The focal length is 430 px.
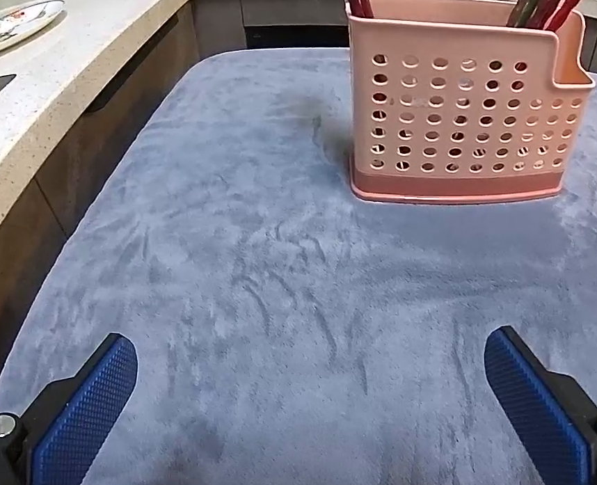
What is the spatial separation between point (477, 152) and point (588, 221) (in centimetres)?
11.9

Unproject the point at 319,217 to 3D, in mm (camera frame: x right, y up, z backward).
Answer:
(16, 19, -325)

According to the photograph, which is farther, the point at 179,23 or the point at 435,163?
the point at 179,23

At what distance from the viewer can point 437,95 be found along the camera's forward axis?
259 millimetres

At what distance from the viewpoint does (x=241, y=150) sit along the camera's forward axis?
0.388 m

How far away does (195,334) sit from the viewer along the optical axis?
0.872ft

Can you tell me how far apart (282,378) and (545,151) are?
0.837 ft

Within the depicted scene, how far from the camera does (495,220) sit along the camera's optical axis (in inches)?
12.12

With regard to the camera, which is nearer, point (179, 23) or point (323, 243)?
point (323, 243)

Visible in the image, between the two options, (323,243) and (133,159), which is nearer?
(323,243)

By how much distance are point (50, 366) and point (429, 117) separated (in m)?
0.313

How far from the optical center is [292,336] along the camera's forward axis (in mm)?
262

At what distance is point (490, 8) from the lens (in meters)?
0.259

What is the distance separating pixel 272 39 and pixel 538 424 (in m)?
0.804

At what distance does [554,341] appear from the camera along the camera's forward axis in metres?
0.237

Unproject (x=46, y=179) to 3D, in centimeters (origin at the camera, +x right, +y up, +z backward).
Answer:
(-25.7, 5.9, -37.8)

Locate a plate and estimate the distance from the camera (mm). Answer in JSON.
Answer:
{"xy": [10, 26], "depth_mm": 531}

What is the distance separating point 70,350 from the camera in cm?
25.9

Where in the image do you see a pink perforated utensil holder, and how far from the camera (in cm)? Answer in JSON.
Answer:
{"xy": [465, 110], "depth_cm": 26.4}

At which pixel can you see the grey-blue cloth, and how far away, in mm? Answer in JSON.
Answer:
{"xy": [305, 284], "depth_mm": 286}
